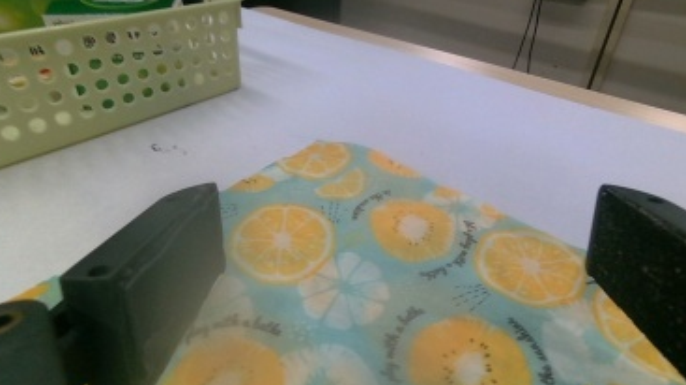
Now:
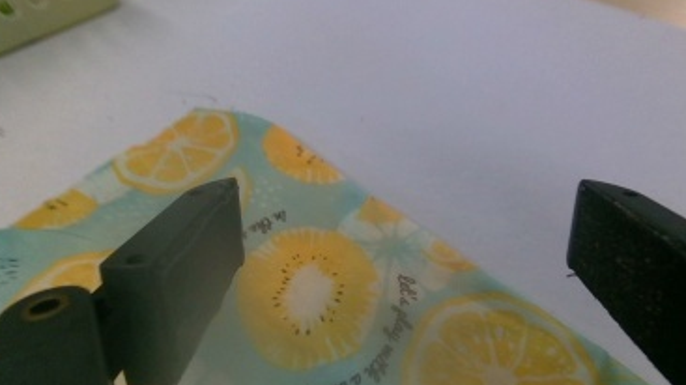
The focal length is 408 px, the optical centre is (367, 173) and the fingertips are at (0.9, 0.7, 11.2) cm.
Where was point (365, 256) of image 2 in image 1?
[442, 212]
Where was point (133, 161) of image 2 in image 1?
[290, 162]
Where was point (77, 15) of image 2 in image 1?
[216, 91]
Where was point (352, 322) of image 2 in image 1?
[441, 240]
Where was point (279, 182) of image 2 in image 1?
[383, 176]
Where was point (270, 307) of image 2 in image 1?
[392, 232]
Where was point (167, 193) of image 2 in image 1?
[315, 178]
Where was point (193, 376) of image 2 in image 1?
[353, 262]
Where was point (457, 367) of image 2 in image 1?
[504, 258]
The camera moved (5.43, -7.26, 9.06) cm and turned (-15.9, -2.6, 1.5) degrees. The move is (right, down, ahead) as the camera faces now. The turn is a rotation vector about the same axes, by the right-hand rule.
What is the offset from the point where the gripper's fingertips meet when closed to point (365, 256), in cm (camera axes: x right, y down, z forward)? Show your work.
Same point in image 1: (442, 212)
Lens distortion: small
Corrected for the turn = (442, 212) rotated by (15.9, 2.6, -1.5) degrees = (462, 95)
Disparity in y = 95 - 256 = -161 px
Pixels from centre = 95 - 173 = -78 px
Depth = (focal length * move down - pixels from centre * move ahead) / disparity = (408 * (-7.26) - (-78) * 9.06) / (-161) = (-2962.08 - (-706.68)) / (-161) = -2255.4 / (-161) = 14.0 cm
Right of the camera = (x - centre x) * depth / focal length = (365 - 367) * 14.0 / 408 = -0.1 cm
Down from the camera = (y - centre y) * depth / focal length = (256 - 173) * 14.0 / 408 = 2.8 cm
From the fingertips = (right, down, depth) - fingertips = (-0.1, 2.8, 14.0) - (0.9, 0.7, 11.2) = (-1.0, 2.1, 2.8) cm
Would the fingertips close on that exact spot? no
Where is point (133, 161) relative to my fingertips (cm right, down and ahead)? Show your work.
Same point in image 1: (290, 162)
Lens distortion: small
Corrected for the turn = (290, 162) rotated by (15.9, 2.6, -1.5) degrees = (304, 47)
Disparity in x = 304 - 133 = 171 px
Pixels from centre = 304 - 367 = -63 px
Depth = (focal length * move right - pixels from centre * move ahead) / disparity = (408 * 5.43 - (-63) * 9.06) / 171 = (2215.44 - (-570.78)) / 171 = 2786.22 / 171 = 16.3 cm
Right of the camera = (x - centre x) * depth / focal length = (133 - 367) * 16.3 / 408 = -9.3 cm
Down from the camera = (y - centre y) * depth / focal length = (161 - 173) * 16.3 / 408 = -0.5 cm
From the fingertips = (right, down, depth) - fingertips = (-9.3, -0.5, 16.3) - (0.9, 0.7, 11.2) = (-10.2, -1.2, 5.1) cm
Would the fingertips close on that exact spot? no
